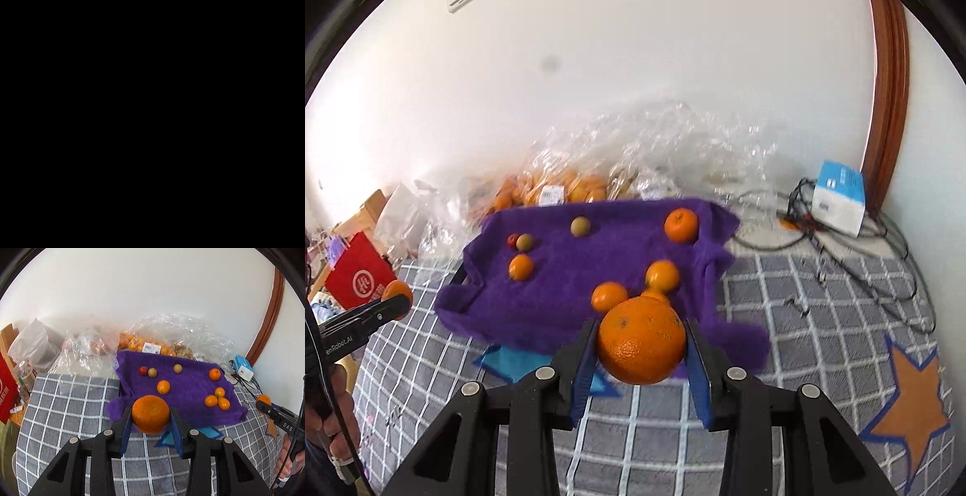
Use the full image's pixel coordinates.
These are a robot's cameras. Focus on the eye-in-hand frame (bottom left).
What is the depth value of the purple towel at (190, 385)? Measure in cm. 32.0 cm
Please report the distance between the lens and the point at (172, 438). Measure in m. 0.207 m
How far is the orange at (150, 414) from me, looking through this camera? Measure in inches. 4.0 in
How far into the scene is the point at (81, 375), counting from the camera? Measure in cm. 25.6 cm
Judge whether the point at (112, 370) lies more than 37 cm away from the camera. nope
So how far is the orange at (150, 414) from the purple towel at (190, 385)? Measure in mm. 247 mm
